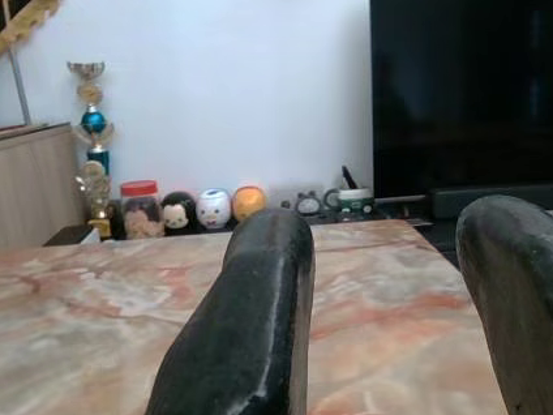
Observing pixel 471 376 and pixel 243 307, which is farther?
pixel 471 376

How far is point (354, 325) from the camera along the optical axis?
568 millimetres

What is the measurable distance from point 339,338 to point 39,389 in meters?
0.291

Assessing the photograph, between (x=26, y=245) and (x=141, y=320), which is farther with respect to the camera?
(x=26, y=245)

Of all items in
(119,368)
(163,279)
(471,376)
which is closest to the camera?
(471,376)

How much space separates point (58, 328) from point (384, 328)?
37.9 cm

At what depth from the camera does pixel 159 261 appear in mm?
841

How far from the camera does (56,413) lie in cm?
45.5

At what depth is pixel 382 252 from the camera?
2.627 feet

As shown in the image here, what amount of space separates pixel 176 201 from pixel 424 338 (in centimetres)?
119.3

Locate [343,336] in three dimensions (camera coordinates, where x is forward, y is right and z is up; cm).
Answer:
(54.7, 7.1, -13.7)

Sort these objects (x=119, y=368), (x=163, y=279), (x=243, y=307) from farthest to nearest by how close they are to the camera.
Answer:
1. (x=163, y=279)
2. (x=119, y=368)
3. (x=243, y=307)

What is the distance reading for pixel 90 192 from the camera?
1.576m

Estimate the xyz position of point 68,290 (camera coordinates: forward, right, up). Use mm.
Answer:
(750, -291, -117)

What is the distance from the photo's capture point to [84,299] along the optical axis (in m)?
0.706

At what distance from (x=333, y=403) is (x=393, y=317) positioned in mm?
173

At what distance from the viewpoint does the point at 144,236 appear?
1.520m

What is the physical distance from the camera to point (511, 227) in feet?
0.263

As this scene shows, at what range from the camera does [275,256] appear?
7.7 centimetres

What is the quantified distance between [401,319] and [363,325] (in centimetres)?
4.5

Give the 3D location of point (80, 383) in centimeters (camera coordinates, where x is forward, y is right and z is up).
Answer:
(50.1, -18.6, -16.7)

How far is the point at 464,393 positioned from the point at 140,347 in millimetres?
333

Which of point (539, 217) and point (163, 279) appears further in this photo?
point (163, 279)
